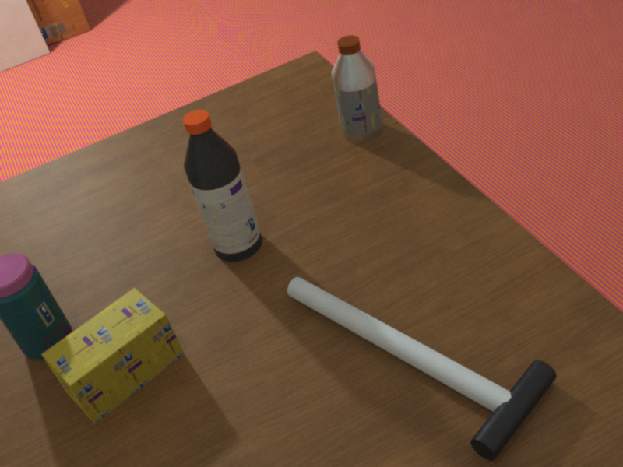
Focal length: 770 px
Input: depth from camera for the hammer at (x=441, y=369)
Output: 30.5 inches
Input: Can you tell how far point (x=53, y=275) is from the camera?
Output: 40.2 inches
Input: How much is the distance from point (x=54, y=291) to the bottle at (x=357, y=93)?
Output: 18.9 inches
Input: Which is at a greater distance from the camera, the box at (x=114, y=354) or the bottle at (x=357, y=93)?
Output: the bottle
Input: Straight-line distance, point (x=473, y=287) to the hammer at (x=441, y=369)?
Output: 5.4 inches
